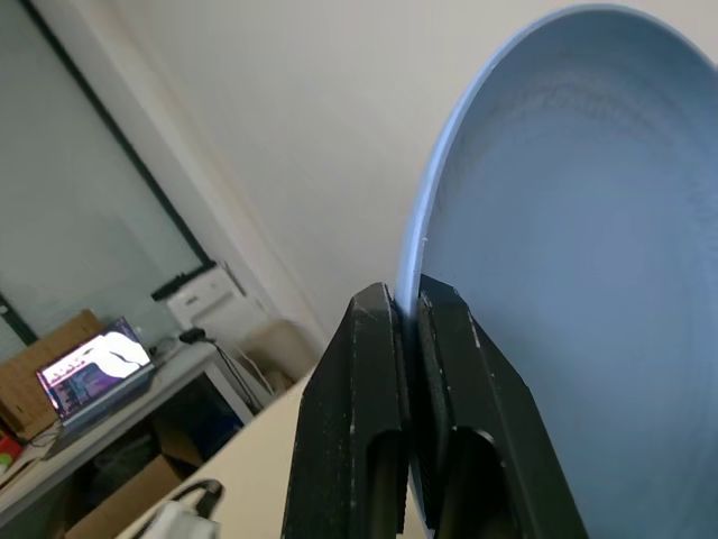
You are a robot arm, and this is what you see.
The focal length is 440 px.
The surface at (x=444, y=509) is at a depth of 0.067 m.
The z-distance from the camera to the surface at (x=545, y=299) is 0.132 m.
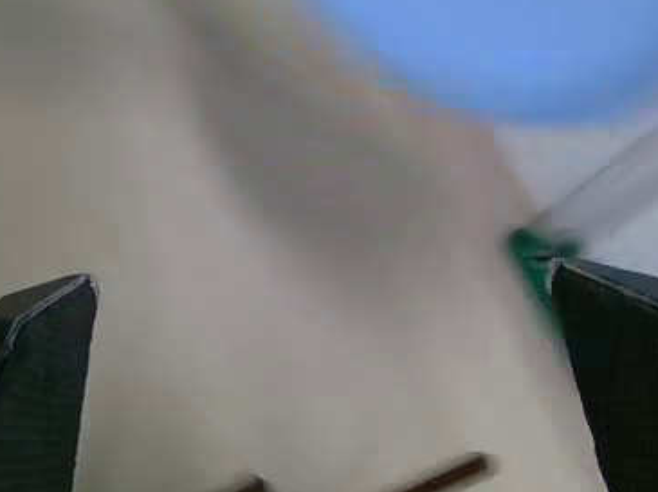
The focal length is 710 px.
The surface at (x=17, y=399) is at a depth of 0.069 m.
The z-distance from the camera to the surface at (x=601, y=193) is 0.687 m.
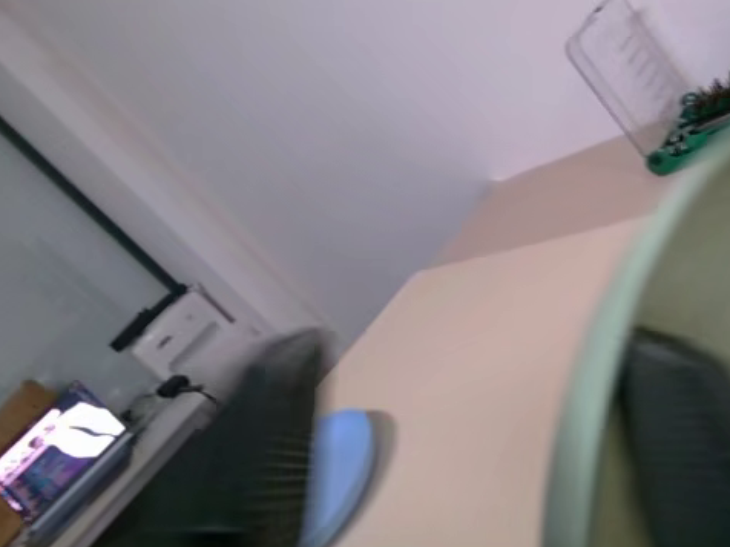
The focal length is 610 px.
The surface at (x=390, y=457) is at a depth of 0.548 m.
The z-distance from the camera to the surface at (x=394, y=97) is 0.926 m.
